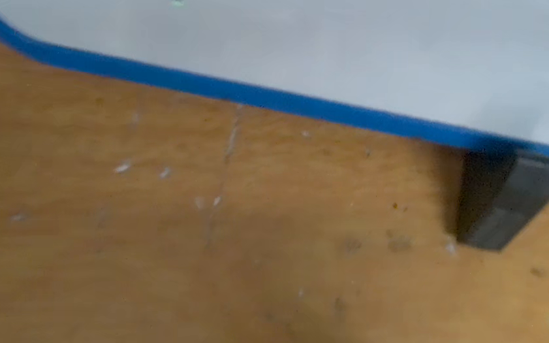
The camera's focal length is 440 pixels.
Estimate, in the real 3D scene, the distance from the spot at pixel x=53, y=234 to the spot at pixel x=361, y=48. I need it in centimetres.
8.7
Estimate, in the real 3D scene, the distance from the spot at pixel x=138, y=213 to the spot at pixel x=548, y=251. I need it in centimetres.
11.4
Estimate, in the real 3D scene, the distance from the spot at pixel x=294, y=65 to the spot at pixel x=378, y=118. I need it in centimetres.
2.4
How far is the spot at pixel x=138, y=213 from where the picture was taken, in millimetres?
117
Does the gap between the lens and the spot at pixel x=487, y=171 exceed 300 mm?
no
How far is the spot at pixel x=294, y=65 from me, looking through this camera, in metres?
0.099
